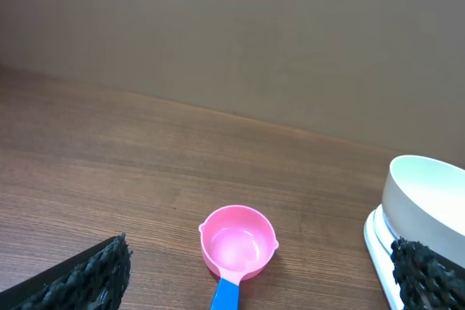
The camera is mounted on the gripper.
The remaining forward travel before the fingers are even with the scoop at (239, 242) is 0.16 m.
The remaining forward travel before the fingers are even with the scale at (379, 232) is 0.19 m.
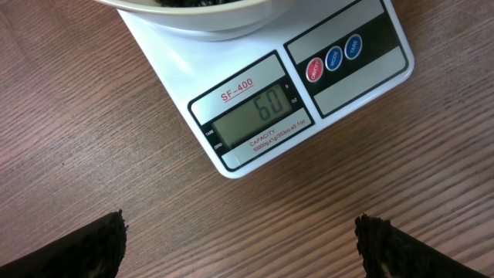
The remaining forward travel before the fingers are even with the display at (265, 109) is 0.09 m.
The remaining forward travel before the fingers are even with the scale at (263, 86) is 0.09 m.
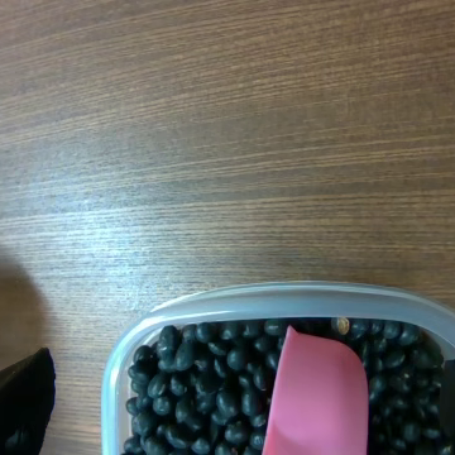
The remaining forward travel before the fingers are even with the bowl at (310, 298) is 0.06 m.
The remaining forward travel before the fingers are even with the pink scoop at (317, 411) is 0.03 m.
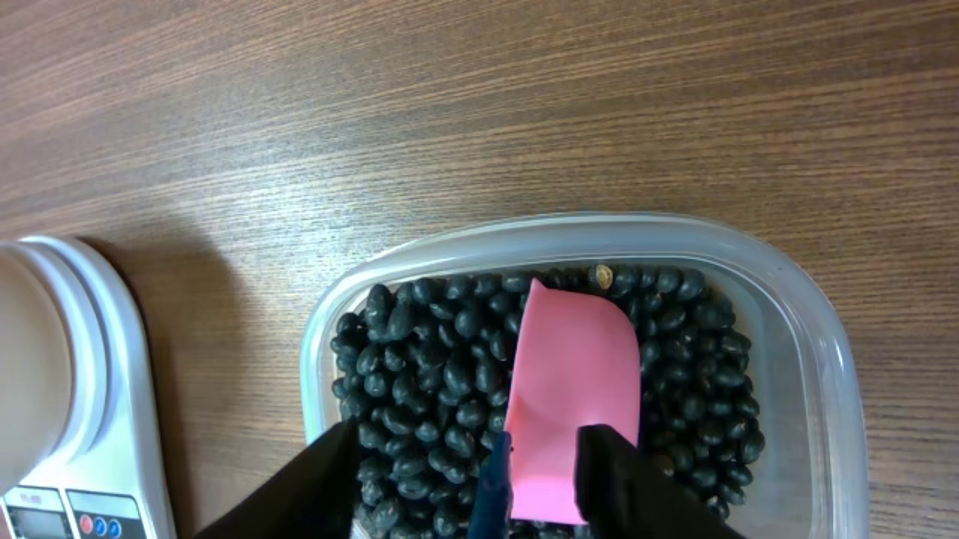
The remaining forward travel before the fingers are even with the pink scoop at (574, 390) is 0.04 m.
The remaining forward travel before the fingers are even with the scale at (92, 494) is 0.14 m.
